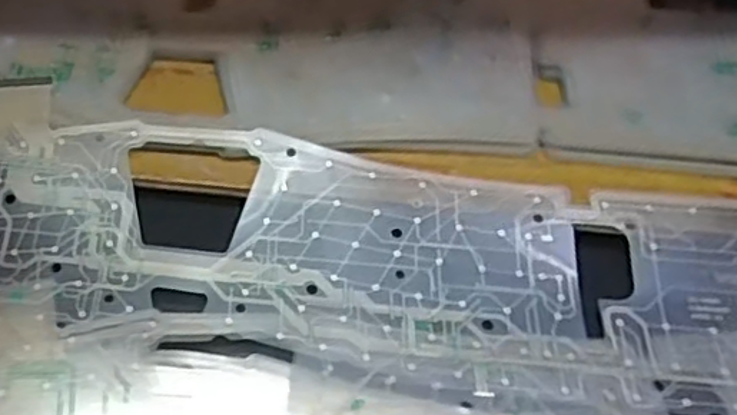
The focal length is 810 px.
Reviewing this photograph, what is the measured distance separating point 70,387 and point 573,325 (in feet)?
0.690

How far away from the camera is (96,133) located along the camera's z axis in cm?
37.4

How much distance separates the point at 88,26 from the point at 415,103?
177mm

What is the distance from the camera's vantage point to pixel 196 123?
384mm

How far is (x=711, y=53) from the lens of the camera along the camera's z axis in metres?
0.453

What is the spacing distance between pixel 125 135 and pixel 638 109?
24.5 cm

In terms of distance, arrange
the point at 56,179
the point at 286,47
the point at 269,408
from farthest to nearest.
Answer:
1. the point at 286,47
2. the point at 56,179
3. the point at 269,408

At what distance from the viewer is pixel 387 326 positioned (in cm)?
35.6

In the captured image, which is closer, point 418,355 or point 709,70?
point 418,355

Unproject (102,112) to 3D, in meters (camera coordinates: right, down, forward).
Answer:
(-0.129, -0.047, 0.380)

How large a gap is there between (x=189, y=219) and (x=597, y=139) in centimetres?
19.6

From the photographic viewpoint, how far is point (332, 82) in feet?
1.358

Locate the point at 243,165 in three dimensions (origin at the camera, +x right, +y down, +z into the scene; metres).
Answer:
(-0.060, -0.020, 0.384)

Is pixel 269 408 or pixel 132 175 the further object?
pixel 132 175

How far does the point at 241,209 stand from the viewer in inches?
14.69

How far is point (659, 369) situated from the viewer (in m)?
0.367

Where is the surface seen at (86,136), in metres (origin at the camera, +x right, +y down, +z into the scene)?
(-0.135, -0.034, 0.372)

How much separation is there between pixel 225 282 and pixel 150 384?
0.189 ft

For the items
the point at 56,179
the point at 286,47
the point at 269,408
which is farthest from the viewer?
the point at 286,47

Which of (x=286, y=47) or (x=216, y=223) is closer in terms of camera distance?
(x=216, y=223)

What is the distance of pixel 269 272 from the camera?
362mm

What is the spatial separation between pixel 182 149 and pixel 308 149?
6.0cm

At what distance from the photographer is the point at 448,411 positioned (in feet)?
1.111
